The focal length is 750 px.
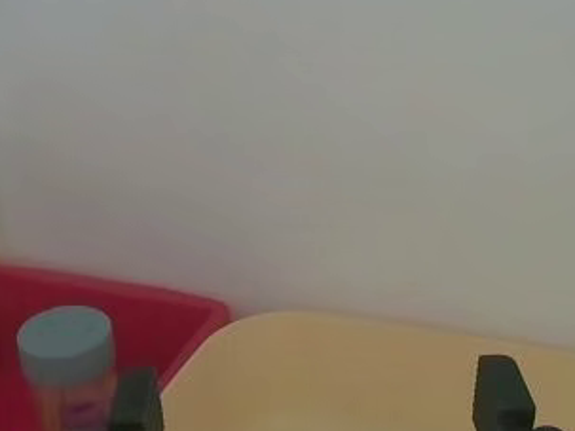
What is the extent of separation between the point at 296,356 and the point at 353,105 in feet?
0.476

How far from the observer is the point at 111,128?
447mm

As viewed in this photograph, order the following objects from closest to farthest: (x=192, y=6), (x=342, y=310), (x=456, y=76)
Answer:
(x=456, y=76)
(x=192, y=6)
(x=342, y=310)

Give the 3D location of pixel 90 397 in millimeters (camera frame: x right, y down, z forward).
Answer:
(-104, 96, 389)

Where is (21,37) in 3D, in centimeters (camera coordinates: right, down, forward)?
(-15.6, -10.5, 44.2)

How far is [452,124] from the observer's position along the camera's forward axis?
0.377m

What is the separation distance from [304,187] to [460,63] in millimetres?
111

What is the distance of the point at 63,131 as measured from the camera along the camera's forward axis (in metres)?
0.458

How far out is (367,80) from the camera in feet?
1.261

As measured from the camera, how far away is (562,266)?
385mm

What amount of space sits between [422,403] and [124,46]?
26.2cm

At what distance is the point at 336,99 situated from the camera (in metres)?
0.395

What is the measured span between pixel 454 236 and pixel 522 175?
2.00 inches

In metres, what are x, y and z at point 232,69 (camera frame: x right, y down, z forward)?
(-0.030, -0.079, 0.408)

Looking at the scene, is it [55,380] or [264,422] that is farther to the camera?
[264,422]

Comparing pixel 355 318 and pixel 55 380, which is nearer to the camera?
pixel 55 380

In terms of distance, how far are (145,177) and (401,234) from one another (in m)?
0.157

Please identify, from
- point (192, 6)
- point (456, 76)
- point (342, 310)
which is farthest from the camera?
point (342, 310)

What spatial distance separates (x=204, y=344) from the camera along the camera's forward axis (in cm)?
39.6

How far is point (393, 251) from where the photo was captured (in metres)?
0.421

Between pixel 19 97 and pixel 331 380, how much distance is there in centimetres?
25.4

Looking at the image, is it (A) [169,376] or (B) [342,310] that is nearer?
(A) [169,376]

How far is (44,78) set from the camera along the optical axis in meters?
0.448
